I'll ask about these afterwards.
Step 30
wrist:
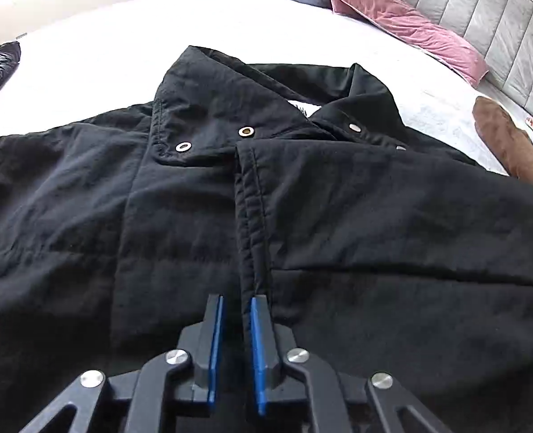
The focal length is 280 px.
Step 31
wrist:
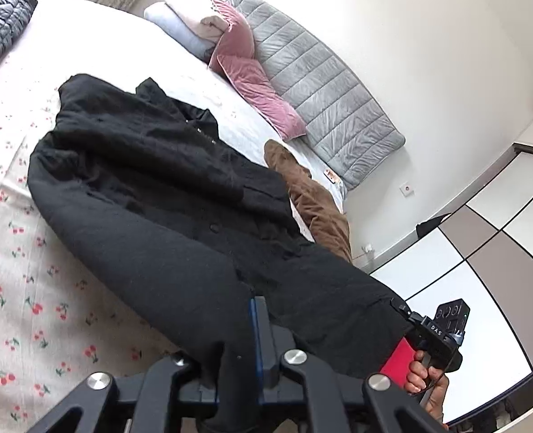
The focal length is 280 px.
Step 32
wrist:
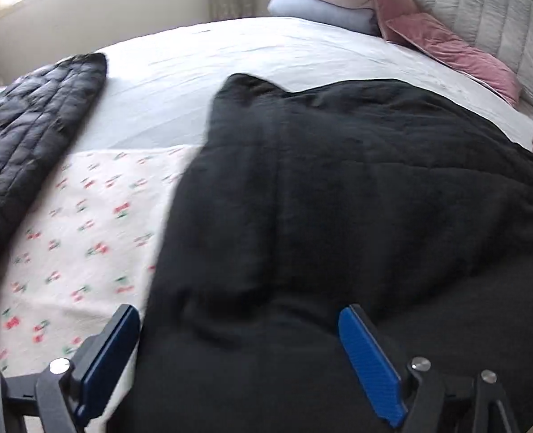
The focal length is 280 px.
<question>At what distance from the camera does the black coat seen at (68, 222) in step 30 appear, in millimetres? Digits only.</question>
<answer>140</answer>
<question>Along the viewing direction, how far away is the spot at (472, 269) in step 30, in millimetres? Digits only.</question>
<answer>158</answer>
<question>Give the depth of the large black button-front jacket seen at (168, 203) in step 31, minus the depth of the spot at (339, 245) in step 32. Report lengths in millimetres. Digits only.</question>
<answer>250</answer>
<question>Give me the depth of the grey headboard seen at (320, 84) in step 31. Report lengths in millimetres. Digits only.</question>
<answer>1658</answer>
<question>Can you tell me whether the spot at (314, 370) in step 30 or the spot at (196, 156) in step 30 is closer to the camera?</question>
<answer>spot at (314, 370) in step 30</answer>
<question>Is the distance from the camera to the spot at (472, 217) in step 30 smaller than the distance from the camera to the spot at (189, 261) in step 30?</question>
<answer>No</answer>
